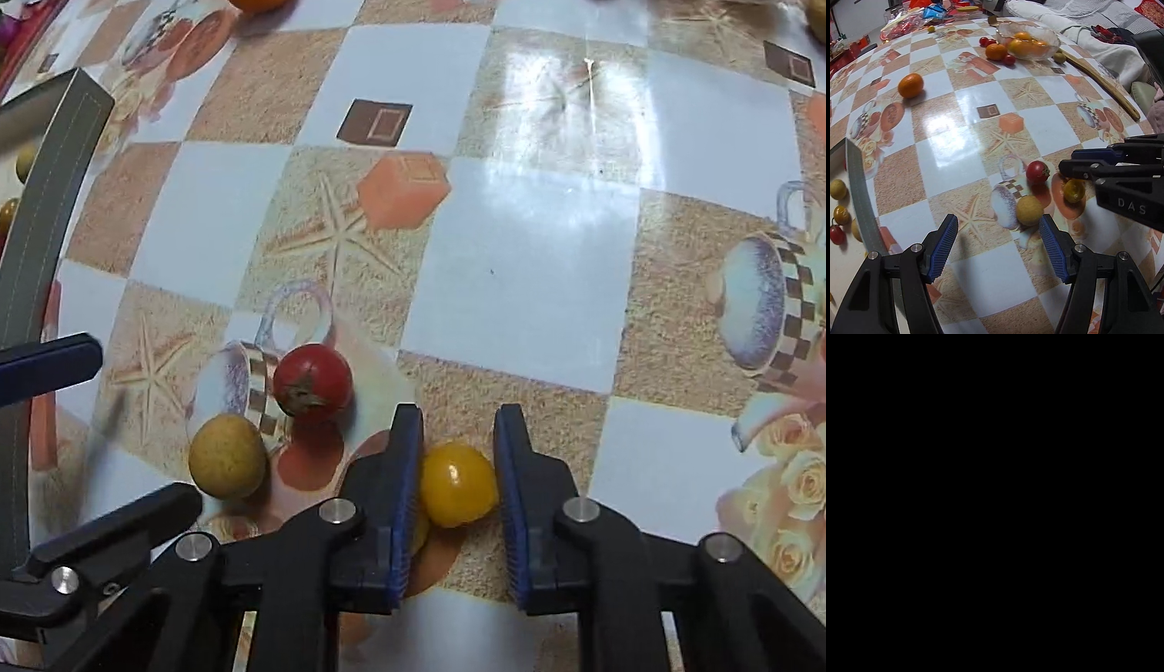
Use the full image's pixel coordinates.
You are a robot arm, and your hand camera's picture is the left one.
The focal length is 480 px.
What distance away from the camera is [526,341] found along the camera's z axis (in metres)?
0.133

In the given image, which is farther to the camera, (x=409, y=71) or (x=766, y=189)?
(x=409, y=71)

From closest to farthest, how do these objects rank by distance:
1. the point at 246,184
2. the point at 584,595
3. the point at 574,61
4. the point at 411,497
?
the point at 584,595
the point at 411,497
the point at 574,61
the point at 246,184

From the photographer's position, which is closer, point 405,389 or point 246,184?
point 405,389

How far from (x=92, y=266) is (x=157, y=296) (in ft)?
0.184

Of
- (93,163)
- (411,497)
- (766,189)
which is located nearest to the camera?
(411,497)

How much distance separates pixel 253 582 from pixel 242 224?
0.432 ft

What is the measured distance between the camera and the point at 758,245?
0.390 feet

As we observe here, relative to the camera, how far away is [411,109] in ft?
0.520

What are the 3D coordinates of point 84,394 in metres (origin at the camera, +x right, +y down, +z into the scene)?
(-0.147, 0.028, 0.173)

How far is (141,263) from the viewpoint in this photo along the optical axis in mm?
177

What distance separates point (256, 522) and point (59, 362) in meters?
0.088

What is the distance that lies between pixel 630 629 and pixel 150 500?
0.113 metres

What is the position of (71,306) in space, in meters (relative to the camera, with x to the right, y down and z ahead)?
(-0.167, -0.011, 0.186)

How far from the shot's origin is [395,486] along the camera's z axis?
91mm

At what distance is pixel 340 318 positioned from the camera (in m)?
0.149

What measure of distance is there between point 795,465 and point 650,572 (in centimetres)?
8.8

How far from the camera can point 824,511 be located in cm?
9.8

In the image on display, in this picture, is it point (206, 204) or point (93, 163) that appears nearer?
point (206, 204)

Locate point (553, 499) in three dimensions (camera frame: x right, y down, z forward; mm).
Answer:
(26, 32, 85)

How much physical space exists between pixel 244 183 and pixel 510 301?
0.112 m

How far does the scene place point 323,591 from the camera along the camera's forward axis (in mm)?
65

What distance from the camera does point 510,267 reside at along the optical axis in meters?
0.138
